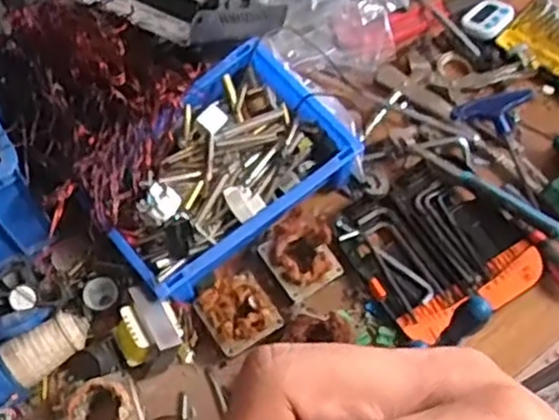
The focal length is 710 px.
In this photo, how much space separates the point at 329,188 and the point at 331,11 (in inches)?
10.67

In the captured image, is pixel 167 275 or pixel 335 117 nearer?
pixel 167 275

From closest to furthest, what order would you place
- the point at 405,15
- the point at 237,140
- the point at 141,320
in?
the point at 141,320 → the point at 237,140 → the point at 405,15

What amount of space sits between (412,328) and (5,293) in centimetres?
49.3

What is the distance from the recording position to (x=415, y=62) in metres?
1.053

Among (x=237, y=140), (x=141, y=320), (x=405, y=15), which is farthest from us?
(x=405, y=15)

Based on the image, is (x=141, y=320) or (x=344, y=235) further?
(x=344, y=235)

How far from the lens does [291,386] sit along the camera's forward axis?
0.508 ft

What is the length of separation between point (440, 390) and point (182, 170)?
75.7 cm

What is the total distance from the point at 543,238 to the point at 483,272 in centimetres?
9.0

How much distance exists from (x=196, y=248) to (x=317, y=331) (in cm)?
17.3

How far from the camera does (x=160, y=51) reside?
3.088 feet

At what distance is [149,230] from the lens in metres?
0.875

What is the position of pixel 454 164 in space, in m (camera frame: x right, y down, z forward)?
(0.232, -0.058, 0.950)

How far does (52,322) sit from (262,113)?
0.367 m

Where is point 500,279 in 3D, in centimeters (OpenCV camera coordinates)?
(27.9, 8.9, 89.3)

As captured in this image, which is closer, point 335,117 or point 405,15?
point 335,117

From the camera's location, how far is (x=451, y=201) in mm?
961

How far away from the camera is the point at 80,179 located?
0.837 metres

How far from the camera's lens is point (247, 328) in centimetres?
82.8

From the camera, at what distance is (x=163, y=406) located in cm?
83.3

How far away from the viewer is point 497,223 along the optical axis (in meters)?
0.932

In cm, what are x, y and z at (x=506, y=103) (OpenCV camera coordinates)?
(31.5, -14.5, 100.1)
